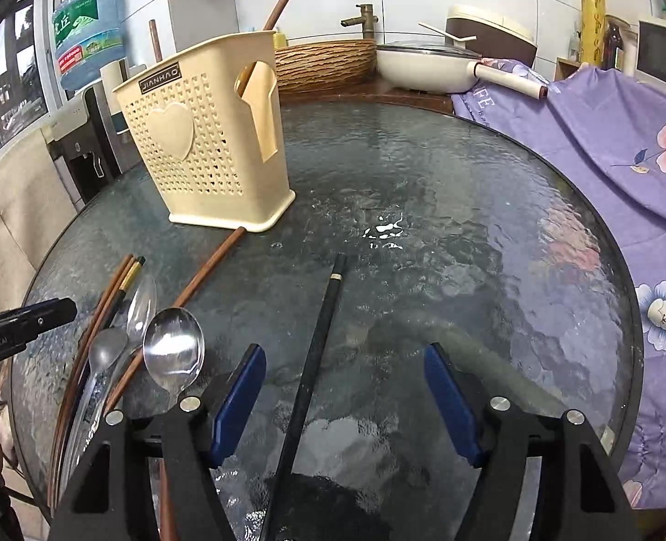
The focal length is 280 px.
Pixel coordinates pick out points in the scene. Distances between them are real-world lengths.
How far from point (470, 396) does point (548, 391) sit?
8.9cm

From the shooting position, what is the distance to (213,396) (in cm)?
7.7

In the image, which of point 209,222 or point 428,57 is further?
point 428,57

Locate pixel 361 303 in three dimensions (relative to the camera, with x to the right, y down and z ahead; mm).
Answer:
(17, 20, 170)

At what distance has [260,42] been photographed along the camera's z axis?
14.4 cm

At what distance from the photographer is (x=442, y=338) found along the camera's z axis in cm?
14.7

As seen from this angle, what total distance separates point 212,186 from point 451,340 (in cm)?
20.6

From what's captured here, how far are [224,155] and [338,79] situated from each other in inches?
24.99

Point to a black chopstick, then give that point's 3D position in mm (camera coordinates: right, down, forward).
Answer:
[319,339], at (-8, 38, 153)

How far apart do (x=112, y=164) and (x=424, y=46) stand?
0.949 metres

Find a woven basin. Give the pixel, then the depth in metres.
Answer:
(326,63), 0.583 metres

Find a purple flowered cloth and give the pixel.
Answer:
(620, 132)

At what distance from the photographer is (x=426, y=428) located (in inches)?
4.46

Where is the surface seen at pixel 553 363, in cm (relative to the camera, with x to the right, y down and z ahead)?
(12.8, 5.4, 12.2)

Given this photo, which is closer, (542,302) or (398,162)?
(542,302)

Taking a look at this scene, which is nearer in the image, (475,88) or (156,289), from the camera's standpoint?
(156,289)

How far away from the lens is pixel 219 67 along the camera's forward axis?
0.129 meters

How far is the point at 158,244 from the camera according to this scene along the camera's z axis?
0.240 m

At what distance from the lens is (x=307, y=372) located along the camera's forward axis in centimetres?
14.0

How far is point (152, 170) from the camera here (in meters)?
0.217
